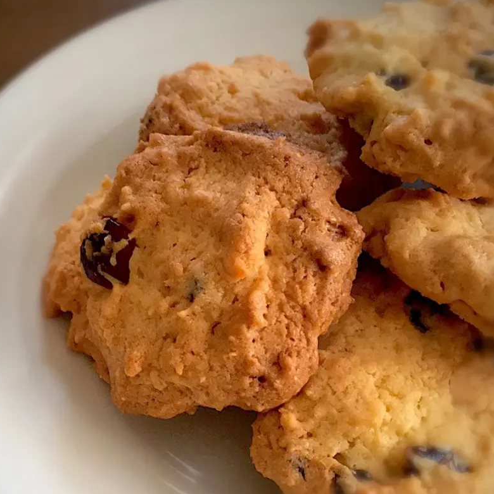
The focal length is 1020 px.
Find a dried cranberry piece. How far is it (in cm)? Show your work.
Position in the image: (106, 253)
Endpoints: (99, 285), (116, 219)
Apparent size = √((116 - 99)² + (285 - 219)²) = 68 px
Real size ≈ 1.3 cm
Depth = focal length · real size / apparent size = 1020 · 1.3 / 68 = 19.5 cm
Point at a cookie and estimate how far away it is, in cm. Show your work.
Position in the image: (205, 272)
Endpoints: (73, 345), (339, 180)
Apparent size = √((339 - 73)² + (345 - 180)²) = 313 px
Real size ≈ 5.9 cm
Depth = focal length · real size / apparent size = 1020 · 5.9 / 313 = 19.2 cm
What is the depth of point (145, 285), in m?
0.196
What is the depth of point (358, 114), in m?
0.195
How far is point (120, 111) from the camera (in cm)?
24.3
